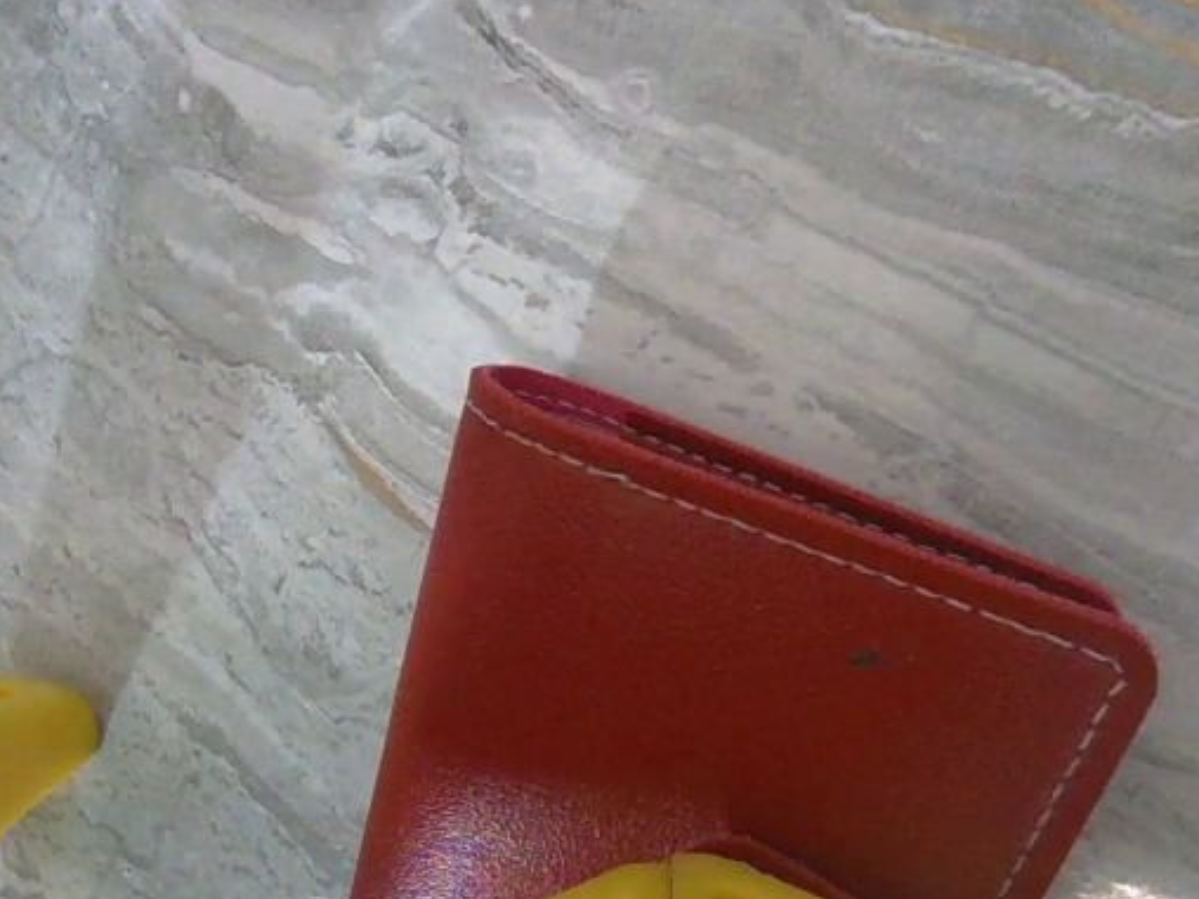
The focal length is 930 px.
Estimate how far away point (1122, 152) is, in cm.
8.7
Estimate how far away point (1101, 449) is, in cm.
9.2
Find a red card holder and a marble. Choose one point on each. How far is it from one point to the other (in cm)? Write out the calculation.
Red card holder: pixel (685, 640), depth ~ 9.5 cm
Marble: pixel (1042, 263), depth ~ 9.1 cm
Offset across the image ~ 5.2 cm
Depth offset = 9.5 - 9.1 = 0.4 cm
Distance = sqrt(offset across the image**2 + depth offset**2) = sqrt(5.2**2 + 0.4**2) = 5.2 cm
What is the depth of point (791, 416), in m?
0.103
